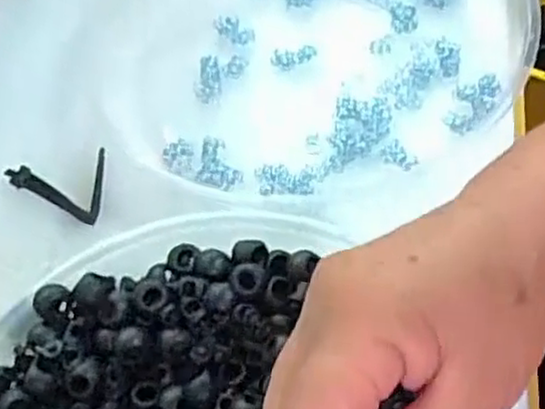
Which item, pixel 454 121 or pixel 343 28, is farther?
pixel 343 28

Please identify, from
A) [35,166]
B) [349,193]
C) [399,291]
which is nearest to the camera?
[399,291]

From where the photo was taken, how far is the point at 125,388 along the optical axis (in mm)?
312

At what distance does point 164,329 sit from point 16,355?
0.064 metres

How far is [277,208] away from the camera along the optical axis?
1.230 feet

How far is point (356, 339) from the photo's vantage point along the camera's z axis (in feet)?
0.630

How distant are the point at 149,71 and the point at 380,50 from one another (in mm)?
131

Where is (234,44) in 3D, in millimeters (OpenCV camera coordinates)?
(-21, -94, 447)

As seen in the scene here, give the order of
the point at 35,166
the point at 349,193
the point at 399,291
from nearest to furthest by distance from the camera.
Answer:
the point at 399,291
the point at 349,193
the point at 35,166

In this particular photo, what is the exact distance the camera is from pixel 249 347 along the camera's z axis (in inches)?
12.12

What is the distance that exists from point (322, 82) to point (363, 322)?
0.243m

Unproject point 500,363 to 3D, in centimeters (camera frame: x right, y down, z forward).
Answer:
(6.5, 4.5, 20.4)

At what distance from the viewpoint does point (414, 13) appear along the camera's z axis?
1.442 feet

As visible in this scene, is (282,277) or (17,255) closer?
(282,277)

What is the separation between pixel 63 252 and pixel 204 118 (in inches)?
4.04

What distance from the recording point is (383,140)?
0.387 meters

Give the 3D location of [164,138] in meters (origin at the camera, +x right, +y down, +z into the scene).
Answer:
(-0.057, -0.035, 0.413)

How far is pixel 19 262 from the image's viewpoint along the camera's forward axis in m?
0.398

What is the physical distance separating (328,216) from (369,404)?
0.184 metres

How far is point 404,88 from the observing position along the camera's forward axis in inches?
15.95

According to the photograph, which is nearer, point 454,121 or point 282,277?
point 282,277

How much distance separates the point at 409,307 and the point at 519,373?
0.142ft

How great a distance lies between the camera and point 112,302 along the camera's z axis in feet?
1.065
